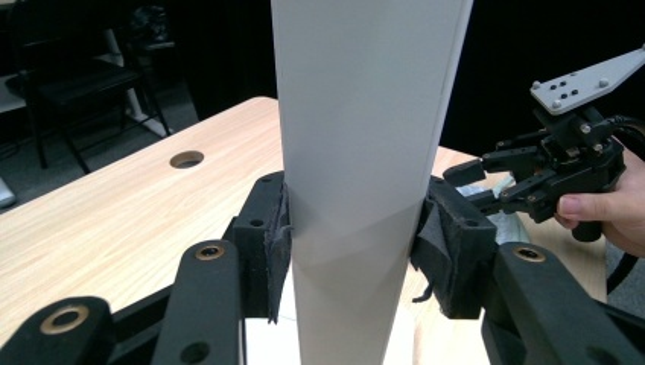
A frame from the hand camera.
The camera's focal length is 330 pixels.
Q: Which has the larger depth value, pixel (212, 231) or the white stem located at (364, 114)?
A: Probably pixel (212, 231).
